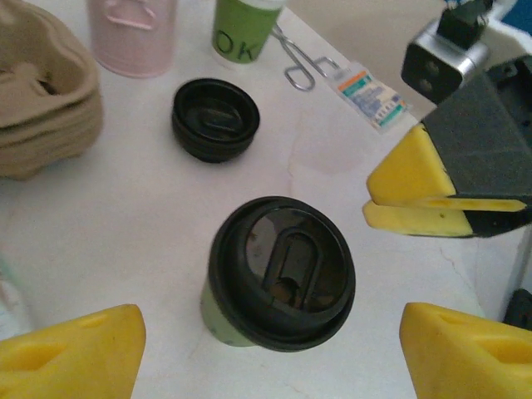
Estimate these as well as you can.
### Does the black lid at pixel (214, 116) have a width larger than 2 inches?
Yep.

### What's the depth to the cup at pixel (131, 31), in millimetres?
321 millimetres.

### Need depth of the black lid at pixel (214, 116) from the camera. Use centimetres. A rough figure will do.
35 centimetres.

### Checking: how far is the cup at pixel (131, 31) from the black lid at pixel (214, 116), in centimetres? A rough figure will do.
11 centimetres.

